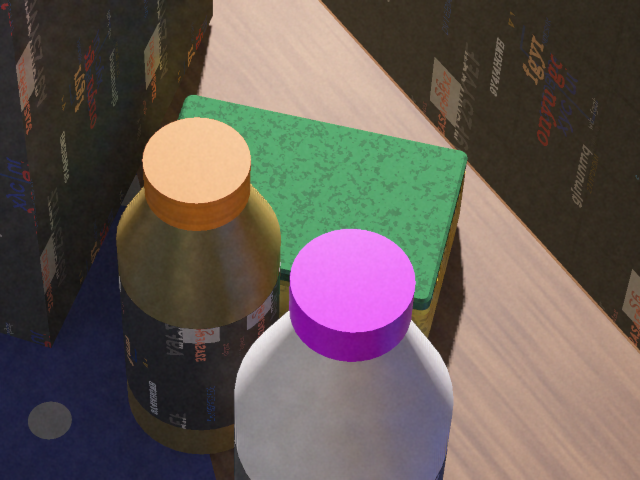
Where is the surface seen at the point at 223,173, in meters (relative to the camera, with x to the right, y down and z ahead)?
(-0.027, -0.018, 0.617)

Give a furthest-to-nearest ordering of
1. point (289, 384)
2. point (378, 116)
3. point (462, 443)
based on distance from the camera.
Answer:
point (378, 116), point (462, 443), point (289, 384)

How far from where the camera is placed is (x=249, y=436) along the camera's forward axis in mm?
567

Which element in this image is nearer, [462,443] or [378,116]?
[462,443]

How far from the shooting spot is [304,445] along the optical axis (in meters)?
0.556

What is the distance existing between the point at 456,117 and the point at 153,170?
58.9 cm

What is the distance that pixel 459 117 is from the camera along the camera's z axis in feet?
3.902

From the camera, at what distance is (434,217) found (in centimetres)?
71.8

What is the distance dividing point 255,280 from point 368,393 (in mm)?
102

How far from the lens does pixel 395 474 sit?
0.561 metres

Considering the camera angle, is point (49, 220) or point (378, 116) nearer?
point (49, 220)

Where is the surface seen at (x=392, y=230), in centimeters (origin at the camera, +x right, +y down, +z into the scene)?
(2.3, -0.3, 71.5)

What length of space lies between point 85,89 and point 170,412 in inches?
4.03

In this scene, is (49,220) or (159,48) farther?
(159,48)

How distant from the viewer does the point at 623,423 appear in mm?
719

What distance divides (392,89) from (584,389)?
13.8 cm

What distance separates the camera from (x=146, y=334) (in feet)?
2.158

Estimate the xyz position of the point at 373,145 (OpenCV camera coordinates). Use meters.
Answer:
(0.018, -0.031, 0.735)

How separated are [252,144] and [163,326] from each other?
0.343ft

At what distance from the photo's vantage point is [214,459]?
70.6 centimetres

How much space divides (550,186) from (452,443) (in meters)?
0.442

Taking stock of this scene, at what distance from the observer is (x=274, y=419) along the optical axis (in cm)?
55.8

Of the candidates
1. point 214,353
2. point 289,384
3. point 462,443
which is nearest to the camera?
point 289,384
